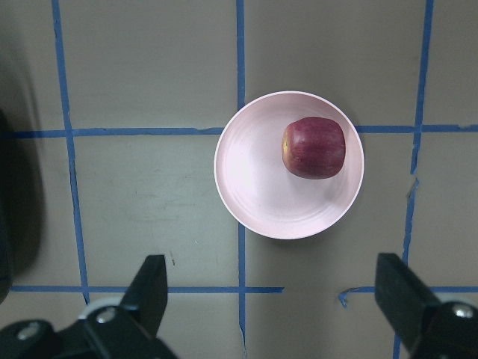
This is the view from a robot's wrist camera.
gripper advance needed to reach the plate @ (254, 194): 0.322 meters.
lateral move to align with the plate @ (254, 194): 0.006 meters left.
